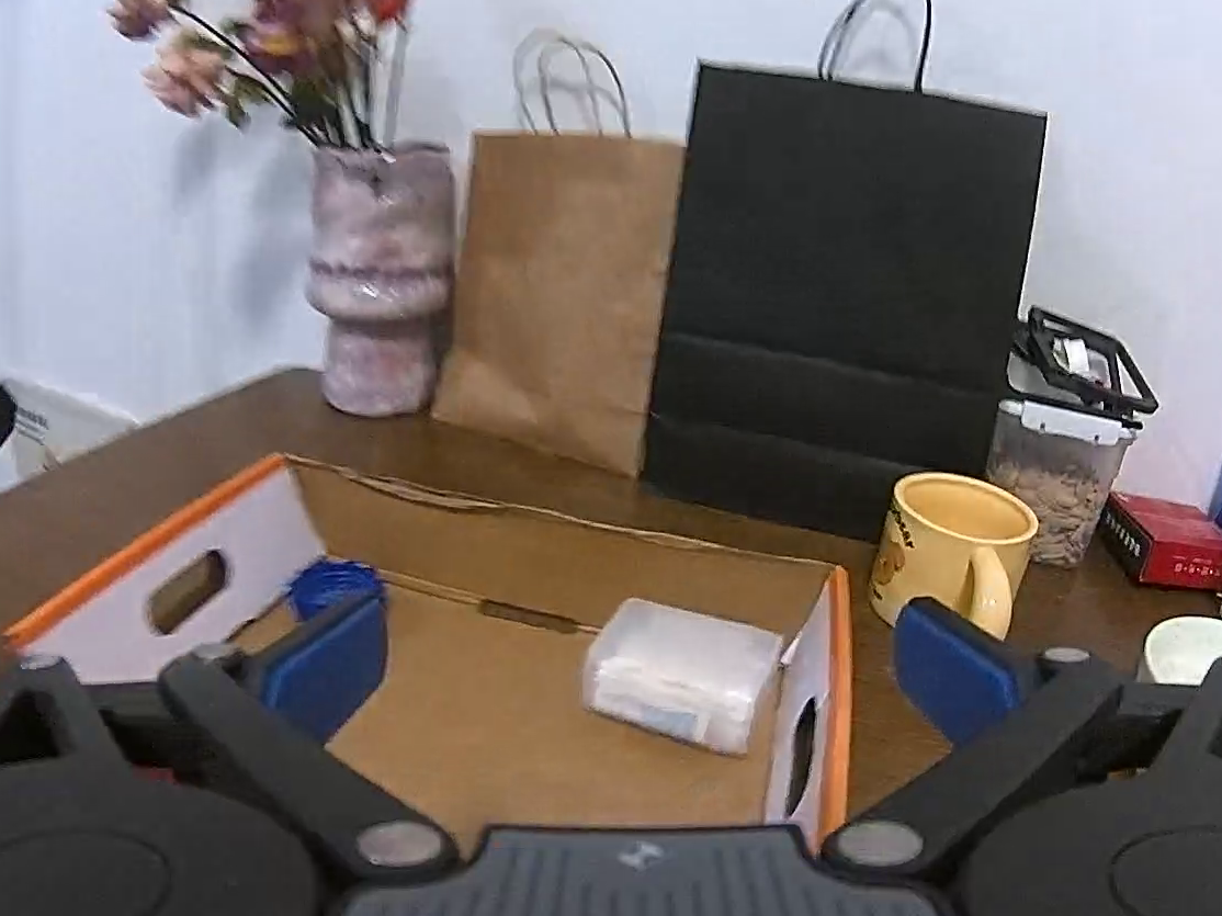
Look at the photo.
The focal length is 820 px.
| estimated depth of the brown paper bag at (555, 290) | 25.9 inches |
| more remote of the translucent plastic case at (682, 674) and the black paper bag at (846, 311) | the black paper bag |
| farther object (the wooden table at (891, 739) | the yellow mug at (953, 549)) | the yellow mug |
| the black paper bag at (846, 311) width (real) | 9.9 inches |
